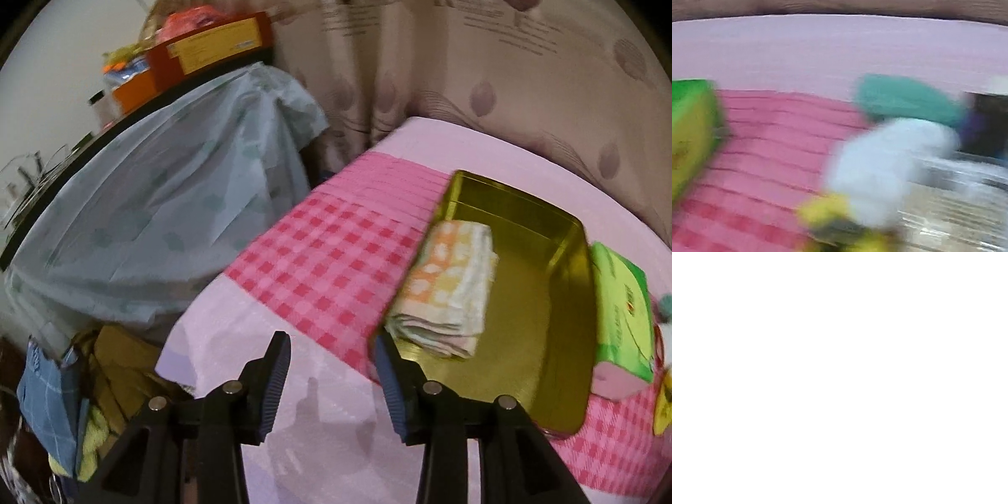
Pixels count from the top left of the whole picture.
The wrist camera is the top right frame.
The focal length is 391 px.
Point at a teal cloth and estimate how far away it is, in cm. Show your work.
Location: (902, 98)
Edge pixels: (854, 96), (964, 106)
Span in pixels = sqrt((964 - 854)^2 + (106 - 96)^2) = 110 px
True span ≈ 7.8 cm
Depth = focal length * true span / span in pixels = 391 * 7.8 / 110 = 27.7 cm
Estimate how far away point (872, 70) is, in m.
0.376
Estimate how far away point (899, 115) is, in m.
0.255
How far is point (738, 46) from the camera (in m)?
0.474
